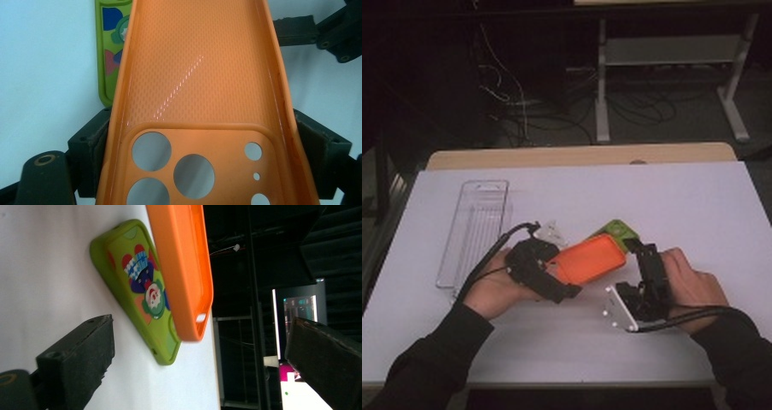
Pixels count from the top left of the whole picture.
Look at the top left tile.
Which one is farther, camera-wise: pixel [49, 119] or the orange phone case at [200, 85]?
Pixel [49, 119] is the more distant one.
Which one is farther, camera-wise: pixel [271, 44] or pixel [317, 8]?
Pixel [317, 8] is the more distant one.
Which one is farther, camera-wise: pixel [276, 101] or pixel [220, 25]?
Pixel [220, 25] is the more distant one.
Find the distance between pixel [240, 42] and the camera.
About 100 millimeters.
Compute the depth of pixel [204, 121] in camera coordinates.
It's 80 millimeters away.
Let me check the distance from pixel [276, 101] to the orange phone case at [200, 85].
It comes to 35 millimeters.
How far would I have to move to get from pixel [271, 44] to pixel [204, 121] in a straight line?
It's about 54 millimeters.
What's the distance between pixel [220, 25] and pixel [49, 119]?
Best guess: 154 millimeters.
